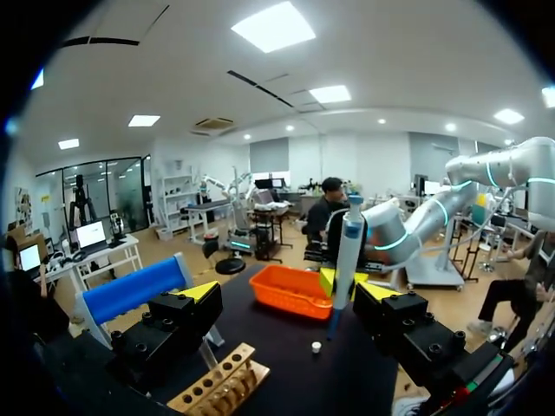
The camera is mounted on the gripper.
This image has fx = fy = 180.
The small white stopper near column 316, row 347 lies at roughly 38 cm from the camera.
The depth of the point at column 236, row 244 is 287 cm.
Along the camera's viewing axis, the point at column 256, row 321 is 51 cm out.
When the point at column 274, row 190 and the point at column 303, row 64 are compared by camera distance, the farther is the point at column 274, row 190.
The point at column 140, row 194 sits 438 cm from the camera.
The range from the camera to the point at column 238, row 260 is 186 cm.
